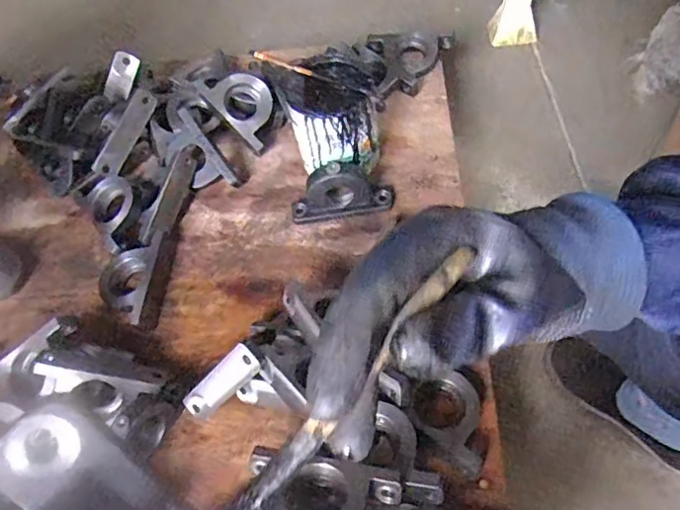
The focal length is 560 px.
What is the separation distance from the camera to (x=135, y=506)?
0.225 metres

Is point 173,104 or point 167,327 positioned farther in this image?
point 173,104

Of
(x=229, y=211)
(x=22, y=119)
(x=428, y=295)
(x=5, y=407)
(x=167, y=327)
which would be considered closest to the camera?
(x=428, y=295)

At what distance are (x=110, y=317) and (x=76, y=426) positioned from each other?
600 mm

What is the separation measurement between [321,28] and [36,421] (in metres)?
1.367

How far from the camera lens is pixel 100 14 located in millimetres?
1796

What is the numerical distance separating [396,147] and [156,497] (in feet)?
2.456

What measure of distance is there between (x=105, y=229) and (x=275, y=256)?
26.1 centimetres

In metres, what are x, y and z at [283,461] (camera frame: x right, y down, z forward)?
(-0.021, 0.074, 0.203)

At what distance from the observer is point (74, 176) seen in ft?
2.922

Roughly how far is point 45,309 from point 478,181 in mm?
697

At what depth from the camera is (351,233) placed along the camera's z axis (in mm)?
830

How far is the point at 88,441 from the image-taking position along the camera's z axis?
220 millimetres

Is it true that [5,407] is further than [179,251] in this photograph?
No

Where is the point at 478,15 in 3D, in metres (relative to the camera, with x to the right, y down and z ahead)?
(0.298, -0.514, 1.204)

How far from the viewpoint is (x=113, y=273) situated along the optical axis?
81.4 centimetres

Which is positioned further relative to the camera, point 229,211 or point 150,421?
point 229,211

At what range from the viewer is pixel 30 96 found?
3.264ft

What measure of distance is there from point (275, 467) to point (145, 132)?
0.853 m

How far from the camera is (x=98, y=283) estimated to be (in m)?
0.823

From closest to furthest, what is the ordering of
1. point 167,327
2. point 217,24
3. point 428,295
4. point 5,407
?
1. point 428,295
2. point 5,407
3. point 167,327
4. point 217,24

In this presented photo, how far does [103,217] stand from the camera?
84.3 cm

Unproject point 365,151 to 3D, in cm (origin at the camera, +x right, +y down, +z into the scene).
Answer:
(3.8, -15.4, 83.6)
